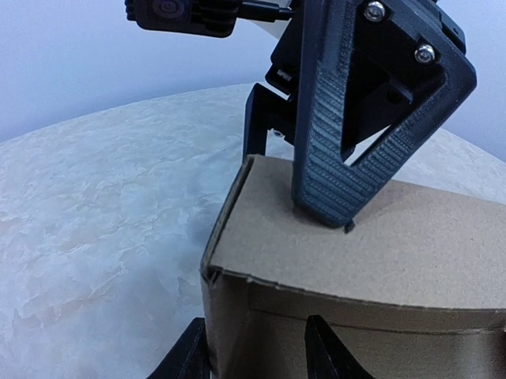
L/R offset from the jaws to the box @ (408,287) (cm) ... right by 3.7
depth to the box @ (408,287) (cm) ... 6.0
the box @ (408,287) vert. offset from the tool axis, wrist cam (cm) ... up by 3.9
